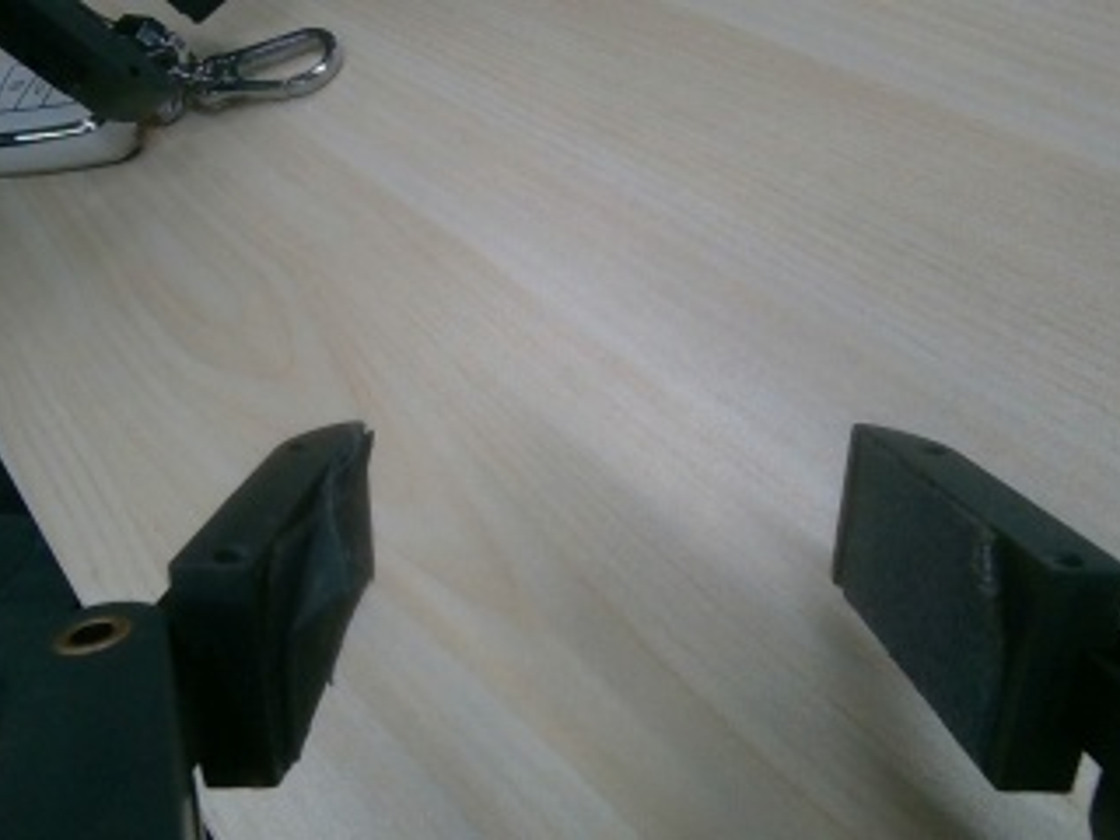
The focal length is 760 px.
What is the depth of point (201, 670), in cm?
6.8
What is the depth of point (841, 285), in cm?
14.4
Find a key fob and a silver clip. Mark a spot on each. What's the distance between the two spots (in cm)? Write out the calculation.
Key fob: pixel (22, 131), depth ≈ 21.4 cm
Silver clip: pixel (218, 78), depth ≈ 21.6 cm
Gap in the image plane ≈ 5.7 cm
Depth gap = 21.6 - 21.4 = 0.2 cm
Total distance = sqrt(gap in the image plane^2 + depth gap^2) = sqrt(5.7^2 + 0.2^2) = 5.7 cm
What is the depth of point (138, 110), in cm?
20.5
